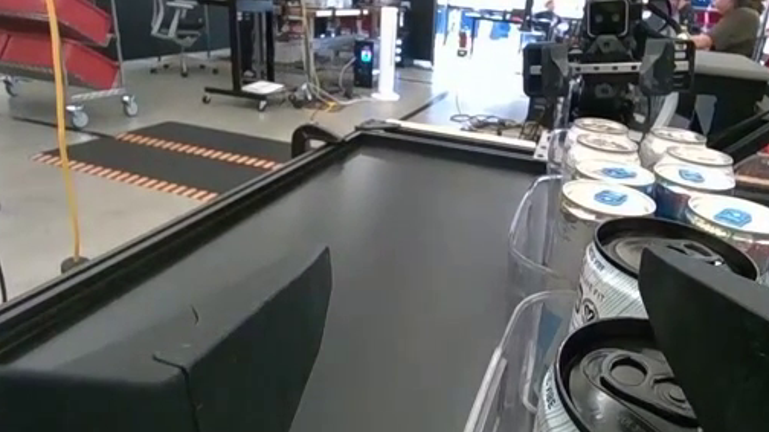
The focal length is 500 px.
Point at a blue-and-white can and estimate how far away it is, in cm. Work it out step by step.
Location: (604, 171)
Endpoints: (578, 164), (654, 183)
Size in the image = sqrt((654 - 578)^2 + (183 - 164)^2) = 78 px
Real size ≈ 4.8 cm
Distance = focal length * real size / size in the image = 500 * 4.8 / 78 = 30.8 cm
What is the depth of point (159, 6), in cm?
479.0
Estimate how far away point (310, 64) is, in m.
5.152
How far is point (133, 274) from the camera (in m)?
0.414
